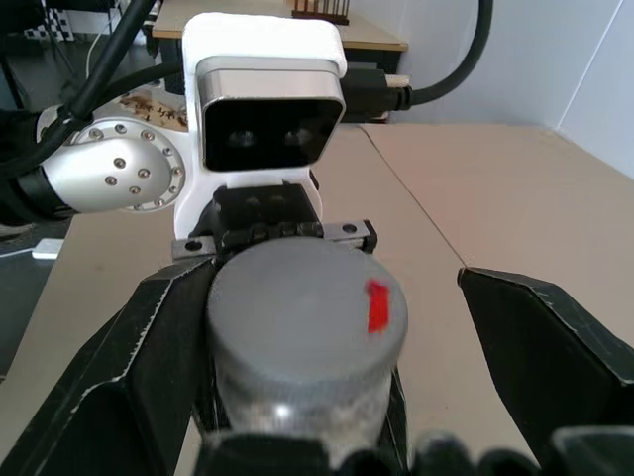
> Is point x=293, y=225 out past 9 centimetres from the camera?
Yep
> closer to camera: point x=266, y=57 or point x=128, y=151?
Point x=266, y=57
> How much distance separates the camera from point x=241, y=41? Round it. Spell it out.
Eleven centimetres
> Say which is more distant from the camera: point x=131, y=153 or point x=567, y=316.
Point x=131, y=153
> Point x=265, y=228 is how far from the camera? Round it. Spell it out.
Thirteen centimetres
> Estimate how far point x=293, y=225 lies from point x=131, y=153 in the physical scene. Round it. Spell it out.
Ten centimetres
